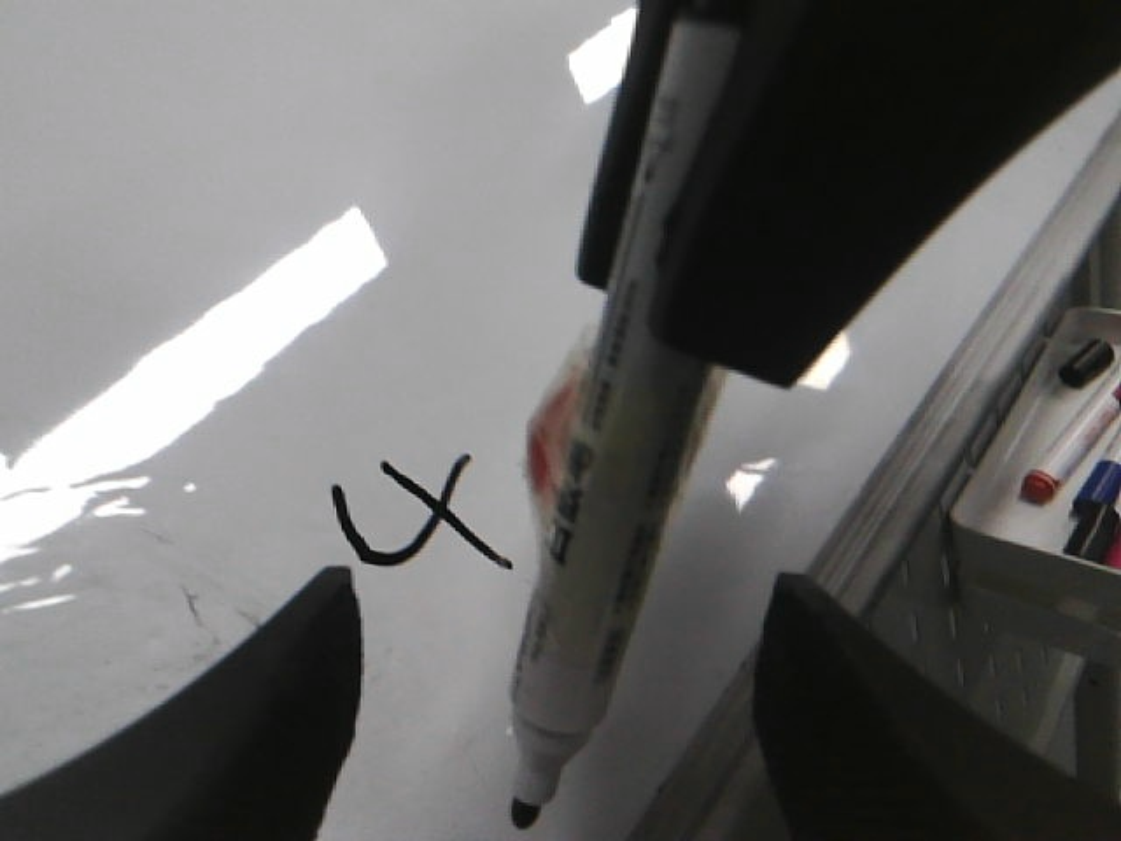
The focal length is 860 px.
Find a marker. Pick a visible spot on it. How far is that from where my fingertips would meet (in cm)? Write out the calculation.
Where the fingertips would meet: at (558, 631), depth ≈ 11.6 cm
Marker: at (640, 421), depth ≈ 11.0 cm
Forward = object depth − fingertip depth = 11.0 − 11.6 = -0.6 cm
Right of the fingertips ≈ 1.0 cm
Down from the fingertips ≈ -2.8 cm
Distance = √(forward² + right² + down²) = √((-0.6)² + 1.0² + (-2.8)²) = 3.0 cm
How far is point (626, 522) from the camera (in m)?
0.118
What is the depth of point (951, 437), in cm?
27.9
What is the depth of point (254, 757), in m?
0.079
